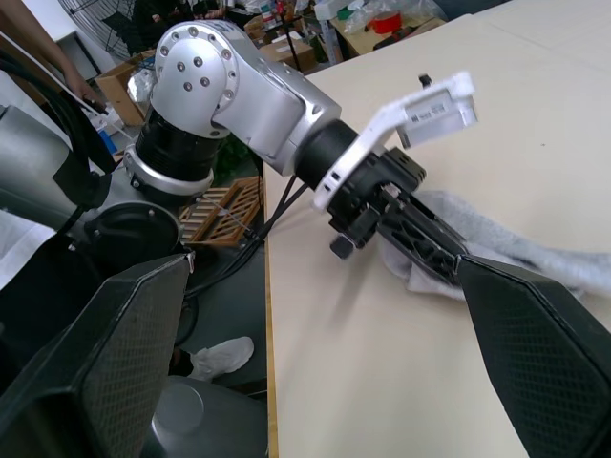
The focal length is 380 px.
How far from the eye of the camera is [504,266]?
87 millimetres

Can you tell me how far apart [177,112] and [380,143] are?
127mm

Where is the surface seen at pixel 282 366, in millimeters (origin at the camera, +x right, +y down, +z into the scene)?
(-15, 95, 255)

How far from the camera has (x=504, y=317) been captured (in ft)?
0.260

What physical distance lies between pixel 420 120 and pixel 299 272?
16.4 centimetres

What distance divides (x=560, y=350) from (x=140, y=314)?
75 millimetres

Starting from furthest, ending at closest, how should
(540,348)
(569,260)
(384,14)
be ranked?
(384,14) > (569,260) > (540,348)

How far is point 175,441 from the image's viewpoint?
1.083 ft

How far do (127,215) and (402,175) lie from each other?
7.67 inches

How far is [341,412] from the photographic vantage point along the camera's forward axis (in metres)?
0.219

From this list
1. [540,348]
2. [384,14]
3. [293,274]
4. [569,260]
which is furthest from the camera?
[384,14]

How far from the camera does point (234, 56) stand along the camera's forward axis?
216 millimetres

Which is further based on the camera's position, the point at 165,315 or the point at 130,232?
the point at 130,232

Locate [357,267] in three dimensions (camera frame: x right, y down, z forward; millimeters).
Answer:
(41, 32, 298)

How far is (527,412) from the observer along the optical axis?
2.82 inches

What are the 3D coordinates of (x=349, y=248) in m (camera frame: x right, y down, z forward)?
(0.028, 0.013, 0.236)

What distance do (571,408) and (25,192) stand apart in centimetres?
29.0

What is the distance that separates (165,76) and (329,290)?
0.186 m

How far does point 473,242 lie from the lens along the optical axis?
0.836 ft

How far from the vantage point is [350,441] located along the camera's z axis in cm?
20.5

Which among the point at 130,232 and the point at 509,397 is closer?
the point at 509,397

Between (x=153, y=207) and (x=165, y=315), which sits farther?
(x=153, y=207)

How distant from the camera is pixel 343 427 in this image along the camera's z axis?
0.697ft
